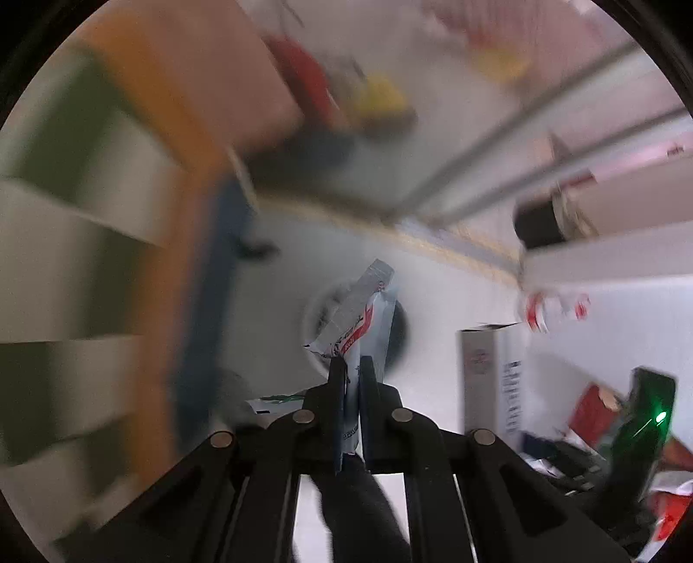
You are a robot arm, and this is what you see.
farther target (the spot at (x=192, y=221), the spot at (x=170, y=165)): spot at (x=192, y=221)
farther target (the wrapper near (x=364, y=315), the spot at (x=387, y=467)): wrapper near (x=364, y=315)
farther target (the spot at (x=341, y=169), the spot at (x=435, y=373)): spot at (x=435, y=373)
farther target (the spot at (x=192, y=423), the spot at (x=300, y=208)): spot at (x=300, y=208)
